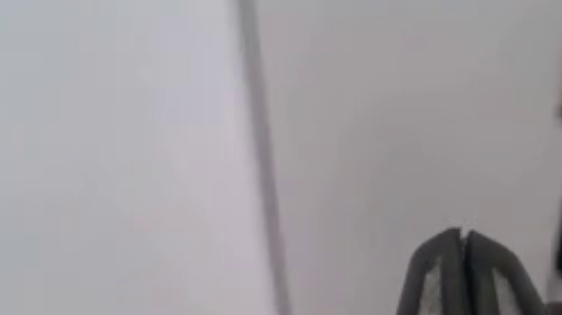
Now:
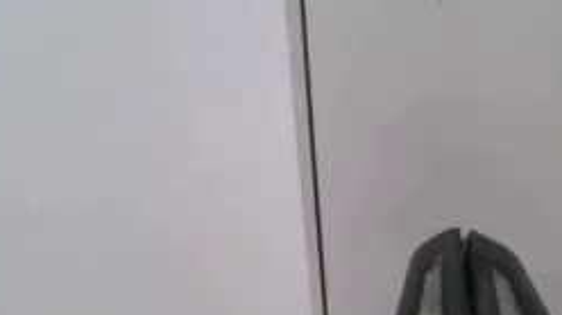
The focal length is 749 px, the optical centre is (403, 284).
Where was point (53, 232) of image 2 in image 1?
[9, 227]
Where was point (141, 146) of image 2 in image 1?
[95, 138]
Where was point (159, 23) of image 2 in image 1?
[109, 16]
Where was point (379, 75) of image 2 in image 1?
[321, 55]
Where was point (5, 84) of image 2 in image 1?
out of view
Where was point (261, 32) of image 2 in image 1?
[210, 23]
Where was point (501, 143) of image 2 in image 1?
[442, 119]
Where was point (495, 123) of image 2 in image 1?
[434, 99]
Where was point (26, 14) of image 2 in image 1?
out of view
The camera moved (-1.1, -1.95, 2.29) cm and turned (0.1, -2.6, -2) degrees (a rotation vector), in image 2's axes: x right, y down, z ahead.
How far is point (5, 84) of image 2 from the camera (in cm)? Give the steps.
In image 1: out of view, so can't triangulate
Depth by eye ≈ 71.1 cm
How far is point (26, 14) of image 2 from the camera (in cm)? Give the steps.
In image 1: out of view, so can't triangulate
Depth by eye ≈ 66.8 cm
